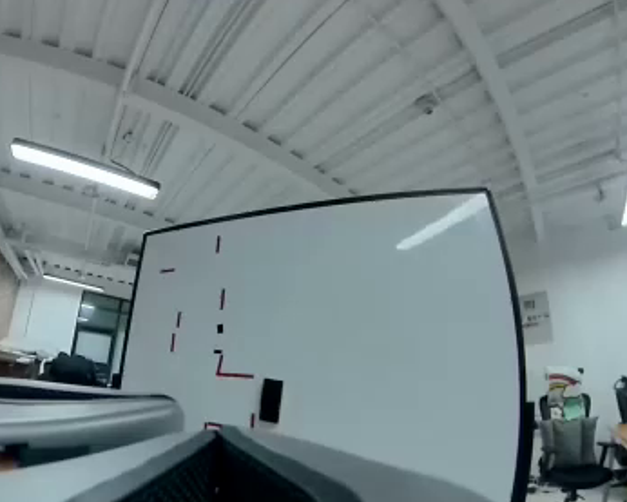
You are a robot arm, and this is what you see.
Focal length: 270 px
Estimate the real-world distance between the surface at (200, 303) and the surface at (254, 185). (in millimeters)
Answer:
2041 mm
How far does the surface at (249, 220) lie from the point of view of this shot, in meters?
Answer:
0.897 m
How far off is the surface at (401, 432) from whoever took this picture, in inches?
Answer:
23.0 in
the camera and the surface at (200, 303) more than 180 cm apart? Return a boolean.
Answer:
False
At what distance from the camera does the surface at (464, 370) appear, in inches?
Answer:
24.8 in
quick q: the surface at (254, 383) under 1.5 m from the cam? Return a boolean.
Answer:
True
